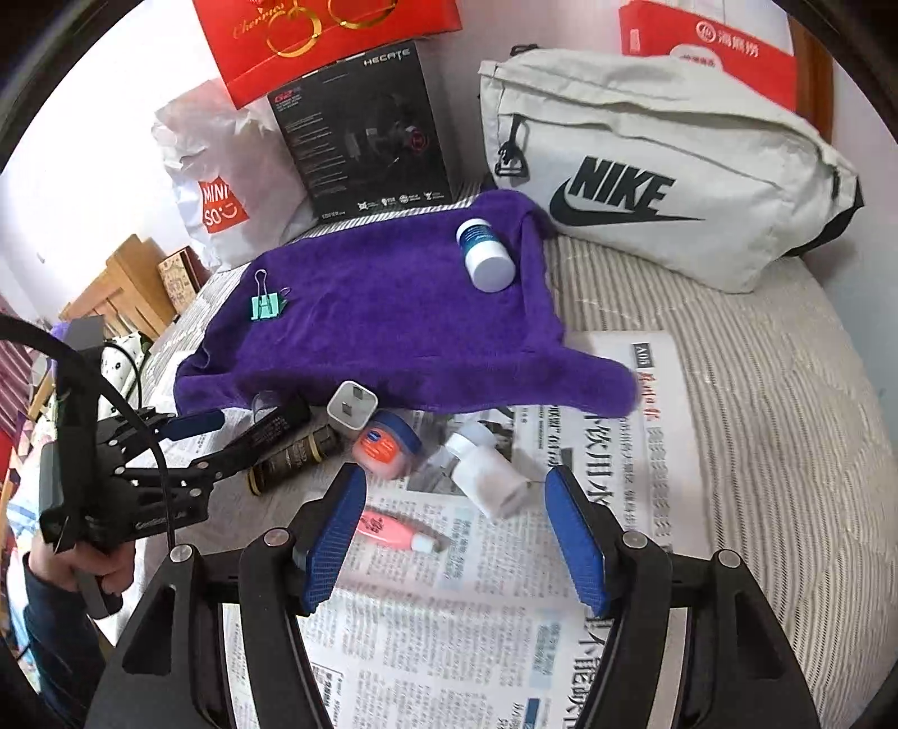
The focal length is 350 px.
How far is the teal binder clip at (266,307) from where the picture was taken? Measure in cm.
The teal binder clip at (266,307) sits about 32.5cm away.
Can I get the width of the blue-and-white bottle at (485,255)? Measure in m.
Around 0.036m across.
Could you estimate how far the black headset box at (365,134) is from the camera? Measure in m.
Somewhere near 0.338m.
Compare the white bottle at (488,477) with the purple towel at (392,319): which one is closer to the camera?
The closer one is the white bottle.
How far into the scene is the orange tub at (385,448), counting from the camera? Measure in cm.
Somewhere near 19.4cm.
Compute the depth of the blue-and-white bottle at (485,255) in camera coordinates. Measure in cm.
Roughly 25.6cm.
